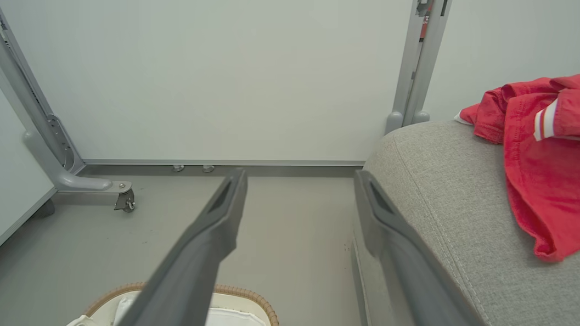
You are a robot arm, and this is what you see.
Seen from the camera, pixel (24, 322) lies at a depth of 52.6 centimeters.
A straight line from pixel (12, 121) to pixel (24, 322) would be 45.0 centimeters long.
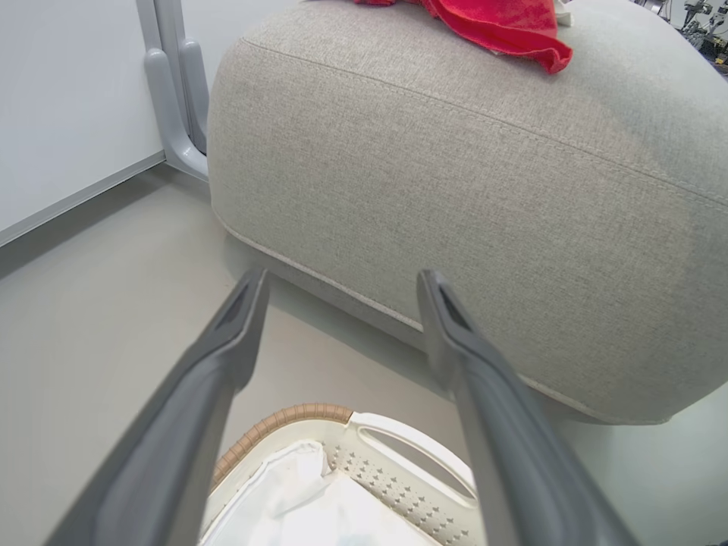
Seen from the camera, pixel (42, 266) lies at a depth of 48.2 centimeters.
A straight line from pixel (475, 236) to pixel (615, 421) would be 24.3 centimeters long.
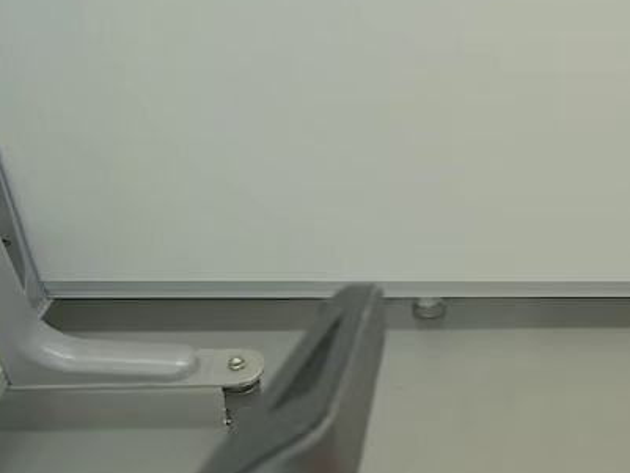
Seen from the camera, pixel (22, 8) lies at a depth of 69.3 centimeters.
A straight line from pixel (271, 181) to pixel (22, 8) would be 23.9 centimeters long.
